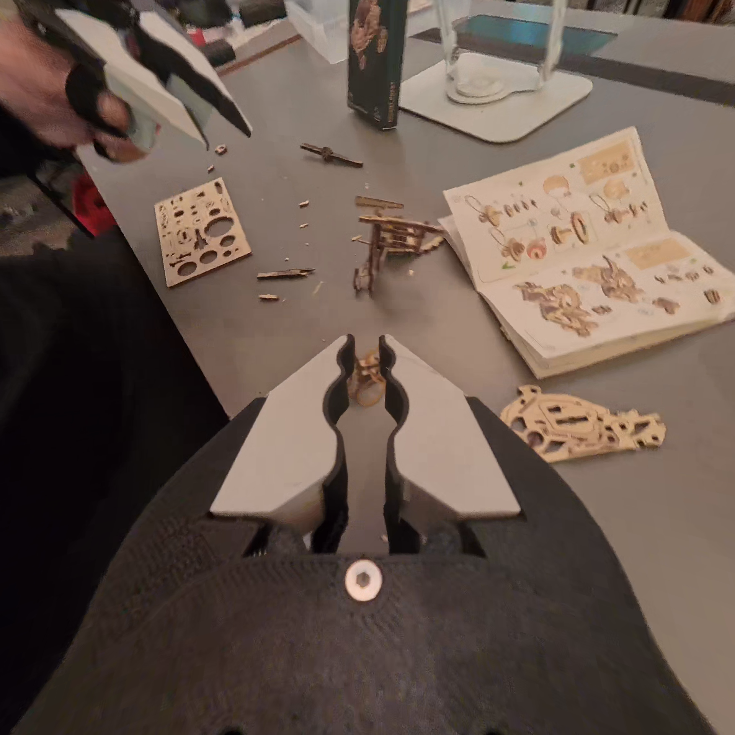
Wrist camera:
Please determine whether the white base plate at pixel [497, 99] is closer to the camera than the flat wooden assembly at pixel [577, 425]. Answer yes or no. No
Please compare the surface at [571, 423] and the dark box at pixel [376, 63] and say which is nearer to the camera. The surface at [571, 423]
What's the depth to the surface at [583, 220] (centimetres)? 25.2 centimetres
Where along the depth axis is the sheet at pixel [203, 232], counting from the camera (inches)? 13.7 inches
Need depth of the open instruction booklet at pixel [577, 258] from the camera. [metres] 0.249 metres
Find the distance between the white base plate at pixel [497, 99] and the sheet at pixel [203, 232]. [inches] 15.4 inches
